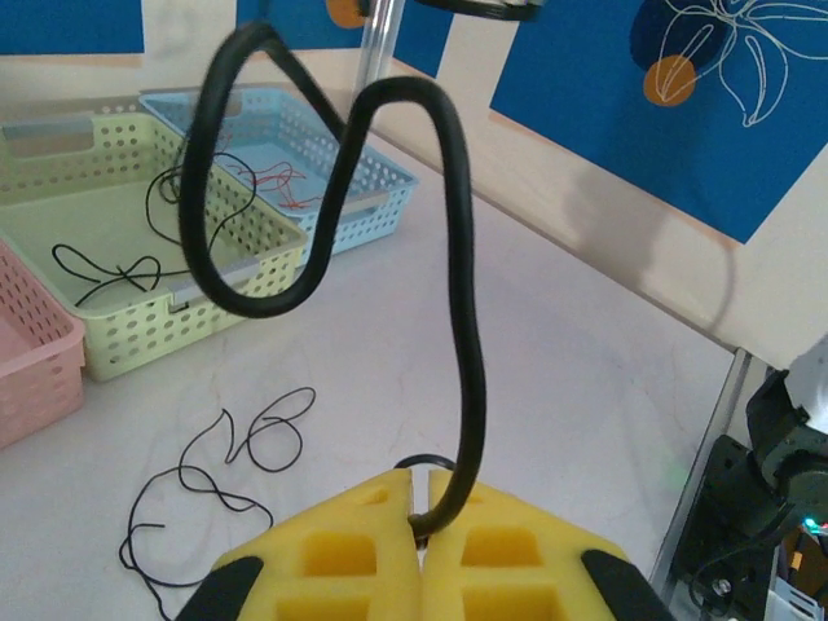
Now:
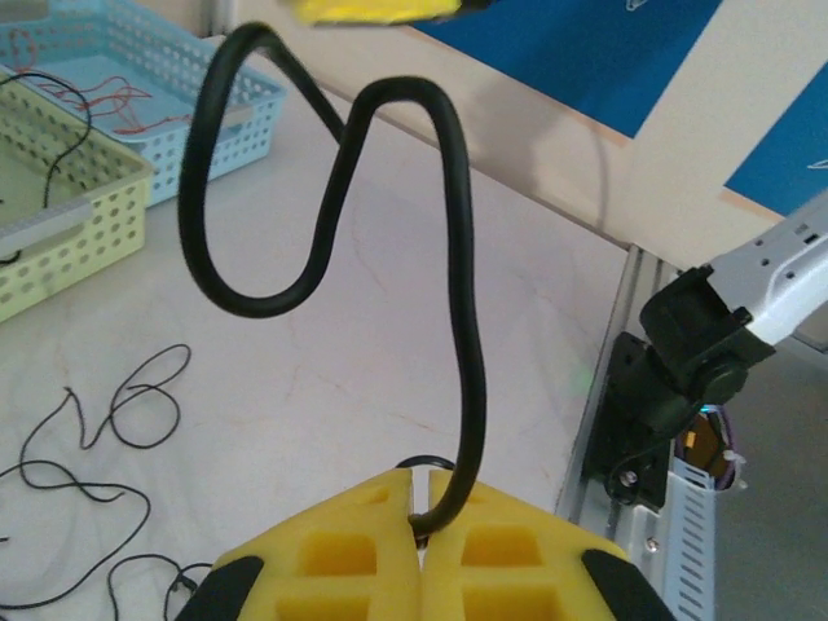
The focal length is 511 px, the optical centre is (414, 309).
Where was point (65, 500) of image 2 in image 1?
[207, 503]
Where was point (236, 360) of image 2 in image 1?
[351, 408]
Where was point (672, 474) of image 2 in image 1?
[773, 593]
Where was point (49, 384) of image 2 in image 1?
[205, 405]
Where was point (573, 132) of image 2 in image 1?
[679, 232]
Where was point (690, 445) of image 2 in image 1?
[796, 567]
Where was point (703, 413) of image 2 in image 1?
[812, 534]
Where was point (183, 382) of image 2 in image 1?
[307, 420]
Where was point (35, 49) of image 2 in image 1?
[225, 138]
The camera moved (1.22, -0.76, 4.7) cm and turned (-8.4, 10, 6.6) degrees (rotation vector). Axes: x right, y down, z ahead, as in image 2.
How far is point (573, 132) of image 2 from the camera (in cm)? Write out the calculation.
In image 1: (679, 232)
Lens distortion: small
Without the rotation = (679, 232) rotated by (8.4, -10, -6.6) degrees = (567, 137)
Parallax in x = 567 - 573 = -6 px, too small to triangulate
Depth by eye ~ 67.2 cm
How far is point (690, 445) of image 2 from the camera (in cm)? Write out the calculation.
In image 1: (796, 567)
Lens distortion: small
Without the rotation = (796, 567) rotated by (8.4, -10, -6.6) degrees = (675, 425)
Parallax in y = 425 - 445 = -20 px
Pixels from centre = 425 - 309 = 116 px
Depth = (focal length * move down - pixels from centre * move ahead) / parallax = (511 * (-0.76) - 116 * 4.7) / (-20) = (-388.36 - 545.2) / (-20) = -933.56 / (-20) = 46.7 cm
